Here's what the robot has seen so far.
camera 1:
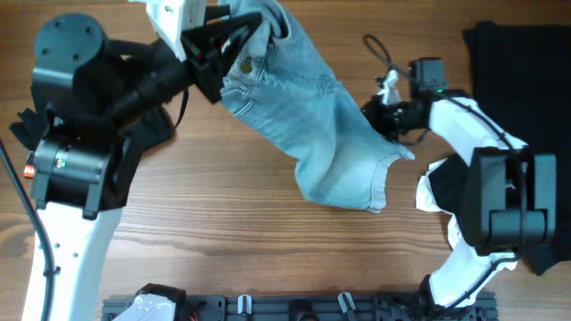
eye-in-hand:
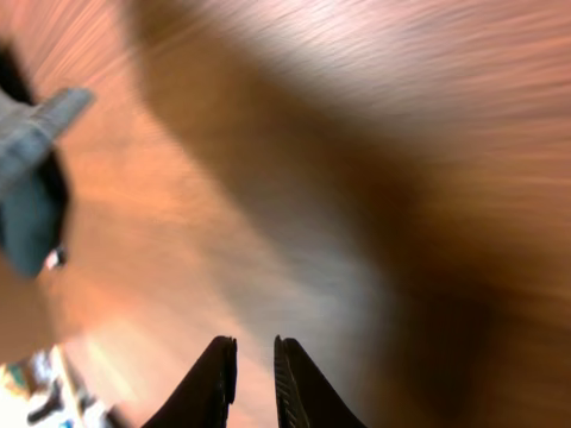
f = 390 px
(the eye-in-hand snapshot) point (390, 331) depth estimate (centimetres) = 14
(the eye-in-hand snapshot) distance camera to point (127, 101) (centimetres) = 24
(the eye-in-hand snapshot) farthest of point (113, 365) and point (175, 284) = point (113, 365)
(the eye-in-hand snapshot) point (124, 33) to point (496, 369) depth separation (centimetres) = 10
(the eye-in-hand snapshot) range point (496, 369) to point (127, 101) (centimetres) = 24
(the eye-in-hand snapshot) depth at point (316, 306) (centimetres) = 17
